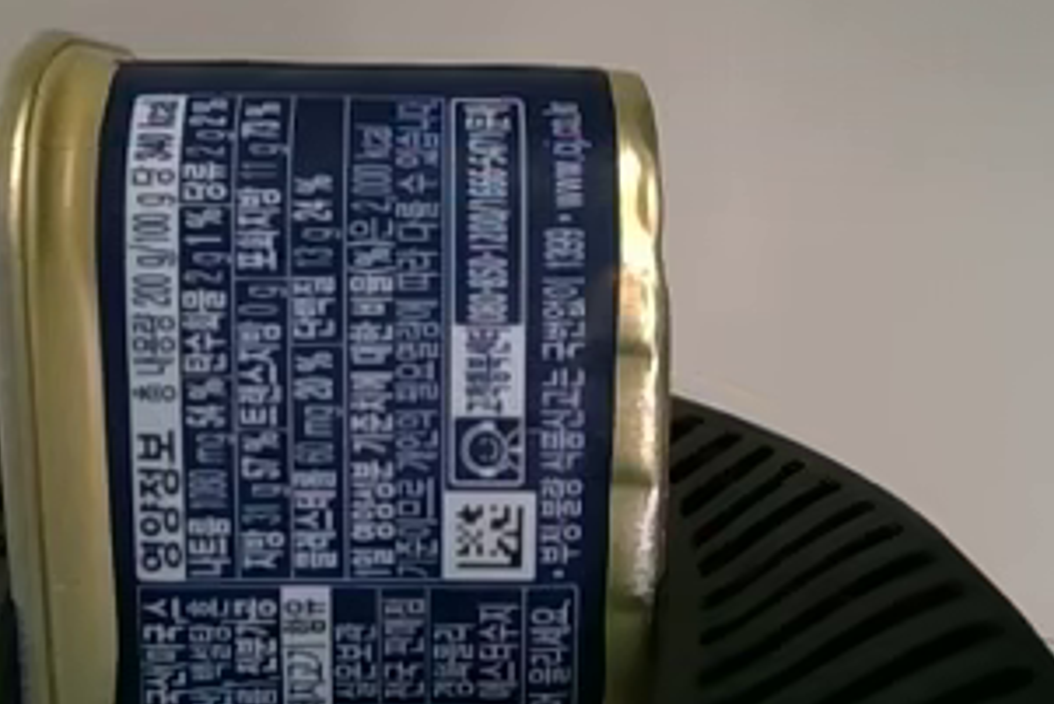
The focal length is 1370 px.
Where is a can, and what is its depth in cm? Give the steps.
Location: (330, 313)
Edge pixels: (17, 588), (657, 567)
Span in the image = √((657 - 17)² + (588 - 567)²) = 640 px
Actual span ≈ 4.7 cm
Distance = focal length × actual span / span in the image = 1370 × 4.7 / 640 = 10.1 cm
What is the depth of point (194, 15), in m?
0.258
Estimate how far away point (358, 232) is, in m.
0.097
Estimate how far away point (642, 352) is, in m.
0.099
